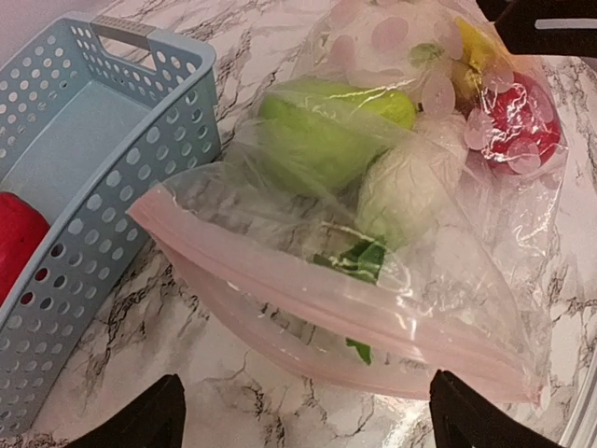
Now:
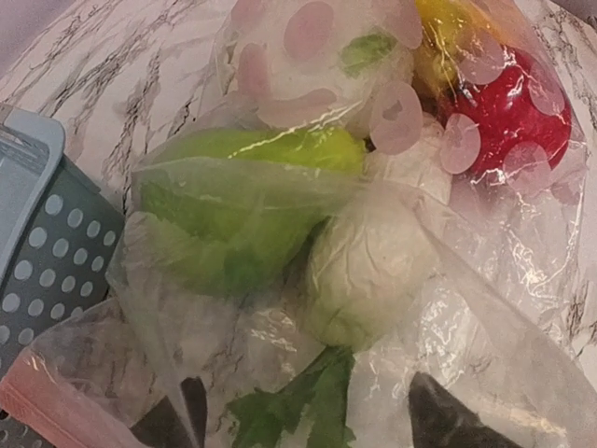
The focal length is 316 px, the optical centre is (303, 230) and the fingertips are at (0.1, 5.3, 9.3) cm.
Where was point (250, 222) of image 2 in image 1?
[337, 138]
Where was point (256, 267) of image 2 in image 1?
[337, 167]
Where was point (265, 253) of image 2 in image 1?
[345, 158]
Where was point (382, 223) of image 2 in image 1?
[422, 158]
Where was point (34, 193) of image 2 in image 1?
[188, 81]
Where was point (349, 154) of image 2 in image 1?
[408, 107]
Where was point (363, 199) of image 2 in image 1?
[411, 141]
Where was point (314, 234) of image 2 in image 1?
[374, 162]
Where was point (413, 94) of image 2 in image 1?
[452, 85]
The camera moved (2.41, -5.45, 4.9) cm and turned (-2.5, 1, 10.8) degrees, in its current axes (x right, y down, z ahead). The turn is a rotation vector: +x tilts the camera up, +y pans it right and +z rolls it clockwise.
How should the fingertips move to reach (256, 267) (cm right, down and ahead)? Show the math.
Match in image 1: (337, 167)
Lens distortion: small
Corrected for the turn = (337, 167) rotated by (2.5, -1, -10.8) degrees = (318, 148)
Parallax in y = 148 - 267 = -119 px
Pixels from centre = 148 - 230 = -82 px
Depth = (focal length * move down - pixels from centre * move ahead) / parallax = (316 * (-5.45) - (-82) * 4.9) / (-119) = (-1722.2 - (-401.8)) / (-119) = -1320.4 / (-119) = 11.1 cm
Right of the camera = (x - centre x) * depth / focal length = (256 - 303) * 11.1 / 316 = -1.7 cm
Down from the camera = (y - centre y) * depth / focal length = (267 - 230) * 11.1 / 316 = 1.3 cm
Offset = (right, down, depth) - fingertips = (-1.7, 1.3, 11.1) - (0.1, 5.3, 9.3) = (-1.8, -4.0, 1.8) cm
Between the fingers? no
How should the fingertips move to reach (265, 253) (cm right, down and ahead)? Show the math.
Match in image 1: (345, 158)
Lens distortion: small
Corrected for the turn = (345, 158) rotated by (2.5, -1, -10.8) degrees = (324, 137)
Parallax in y = 137 - 253 = -116 px
Pixels from centre = 137 - 230 = -93 px
Depth = (focal length * move down - pixels from centre * move ahead) / parallax = (316 * (-5.45) - (-93) * 4.9) / (-116) = (-1722.2 - (-455.7)) / (-116) = -1266.5 / (-116) = 10.9 cm
Right of the camera = (x - centre x) * depth / focal length = (265 - 303) * 10.9 / 316 = -1.3 cm
Down from the camera = (y - centre y) * depth / focal length = (253 - 230) * 10.9 / 316 = 0.8 cm
Offset = (right, down, depth) - fingertips = (-1.3, 0.8, 10.9) - (0.1, 5.3, 9.3) = (-1.4, -4.5, 1.6) cm
Between the fingers? no
